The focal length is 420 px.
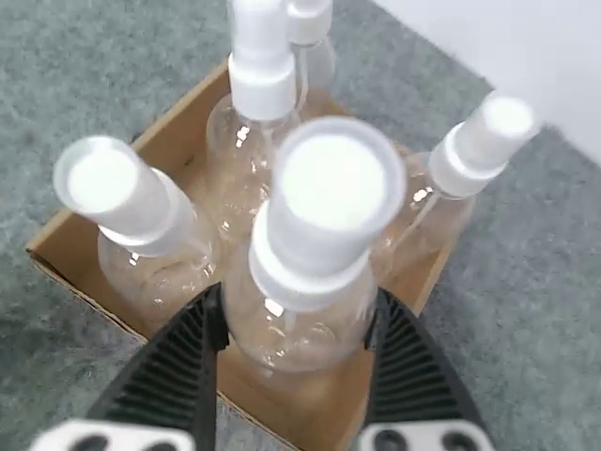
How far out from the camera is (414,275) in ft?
0.763

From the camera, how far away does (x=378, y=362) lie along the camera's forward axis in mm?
102

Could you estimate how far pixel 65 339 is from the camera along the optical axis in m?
0.211

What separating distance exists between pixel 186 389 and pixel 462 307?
21.1 cm

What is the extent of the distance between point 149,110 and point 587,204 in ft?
1.046

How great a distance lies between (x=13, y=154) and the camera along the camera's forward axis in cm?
24.7

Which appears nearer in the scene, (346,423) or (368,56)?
(346,423)

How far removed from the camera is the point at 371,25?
362 millimetres

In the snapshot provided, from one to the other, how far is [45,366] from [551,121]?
393 mm

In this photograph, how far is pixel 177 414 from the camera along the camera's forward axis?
0.085 meters

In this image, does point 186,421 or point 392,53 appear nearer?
point 186,421

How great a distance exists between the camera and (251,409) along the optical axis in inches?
8.83

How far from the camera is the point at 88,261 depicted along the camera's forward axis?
0.231 meters

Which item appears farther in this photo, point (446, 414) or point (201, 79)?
point (201, 79)

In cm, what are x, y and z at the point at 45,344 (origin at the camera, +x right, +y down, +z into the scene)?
(-12.9, 5.8, 20.8)

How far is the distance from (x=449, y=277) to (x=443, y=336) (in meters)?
0.038

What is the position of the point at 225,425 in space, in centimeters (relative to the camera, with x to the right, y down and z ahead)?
(-4.3, 10.3, 22.0)
